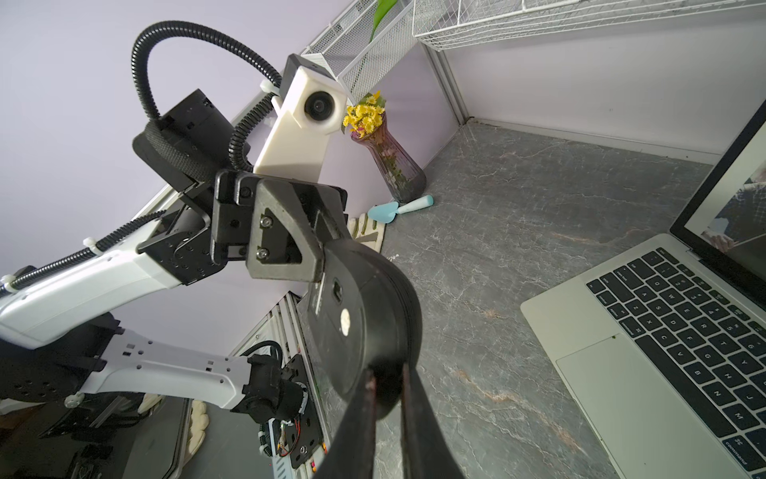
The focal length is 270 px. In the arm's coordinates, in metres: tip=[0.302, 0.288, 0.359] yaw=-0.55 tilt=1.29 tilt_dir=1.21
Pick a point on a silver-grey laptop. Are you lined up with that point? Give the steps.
Silver-grey laptop: pixel (650, 330)
Where the gripper would land if lowered vertically: (392, 389)
Error right in the picture ≈ 0.155 m
Error up in the picture ≈ 0.116 m
Picture right, in the arm's axes = (cos(yaw), sin(yaw)) = (cos(-0.55), sin(-0.55)) = (0.853, -0.523)
Picture up, in the arm's axes = (-sin(yaw), cos(yaw)) = (0.523, 0.853)
Move = error right × picture right + error up × picture up = 0.155 × (0.853, -0.523) + 0.116 × (0.523, 0.853) = (0.193, 0.018) m
Goal = tip + move = (0.302, 0.288) + (0.193, 0.018) = (0.495, 0.306) m
Length of the move = √(0.193² + 0.018²) = 0.194 m
Lined up (within 0.02 m)? 0.194 ≥ 0.02, so no
